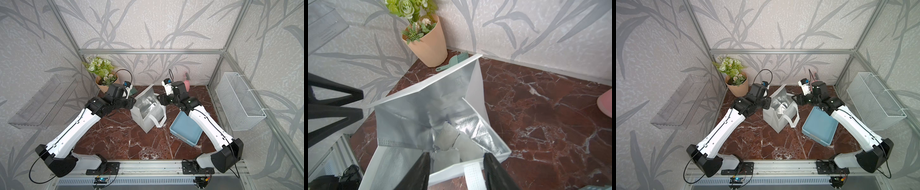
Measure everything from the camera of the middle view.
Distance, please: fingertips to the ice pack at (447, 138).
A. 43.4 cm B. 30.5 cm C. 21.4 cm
B
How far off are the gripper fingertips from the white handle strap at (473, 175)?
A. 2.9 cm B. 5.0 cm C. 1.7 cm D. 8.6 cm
B
